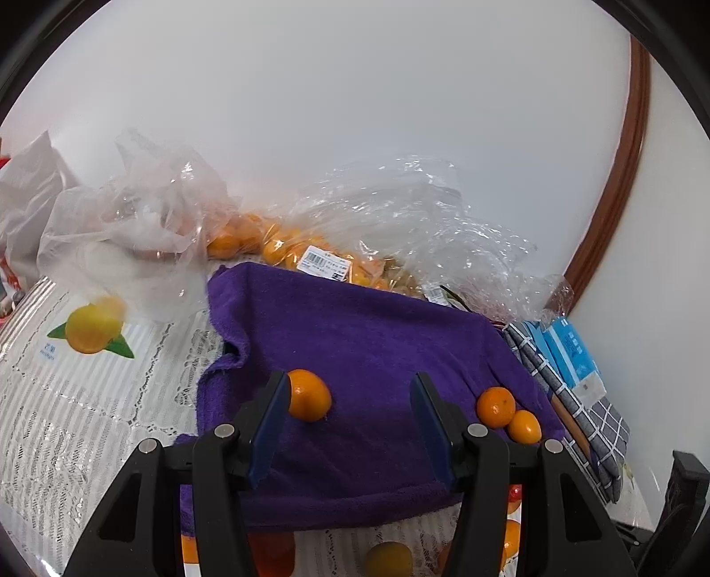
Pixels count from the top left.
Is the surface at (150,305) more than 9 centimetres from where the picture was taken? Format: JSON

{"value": true}

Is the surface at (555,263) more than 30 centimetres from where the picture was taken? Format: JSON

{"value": true}

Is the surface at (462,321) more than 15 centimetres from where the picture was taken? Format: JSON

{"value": true}

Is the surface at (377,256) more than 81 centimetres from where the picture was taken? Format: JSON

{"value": false}

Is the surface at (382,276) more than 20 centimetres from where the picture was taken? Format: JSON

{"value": true}

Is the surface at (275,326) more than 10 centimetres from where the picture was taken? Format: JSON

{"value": true}

